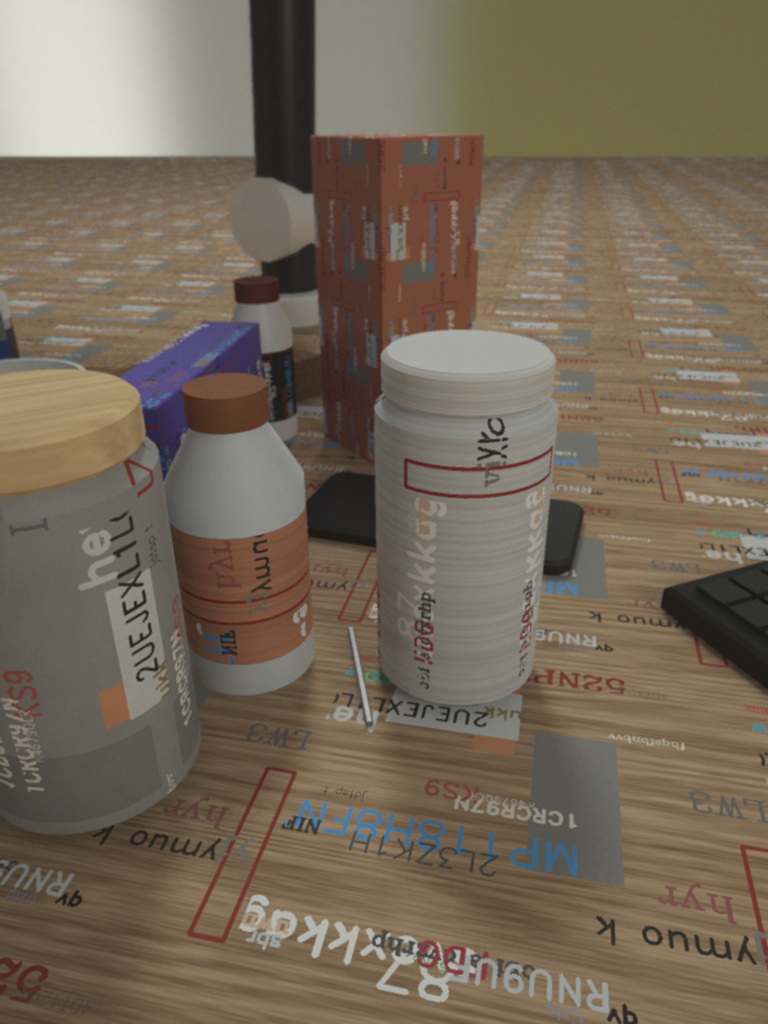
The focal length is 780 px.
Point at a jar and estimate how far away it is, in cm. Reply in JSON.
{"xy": [462, 511], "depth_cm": 25.7}
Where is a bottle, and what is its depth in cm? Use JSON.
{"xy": [240, 540], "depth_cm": 27.8}
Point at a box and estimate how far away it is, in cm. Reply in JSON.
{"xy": [389, 258], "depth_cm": 44.6}
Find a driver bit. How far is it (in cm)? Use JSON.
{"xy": [360, 678], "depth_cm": 31.3}
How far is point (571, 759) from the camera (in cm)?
27.7
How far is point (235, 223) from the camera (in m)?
0.816
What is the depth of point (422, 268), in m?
0.461
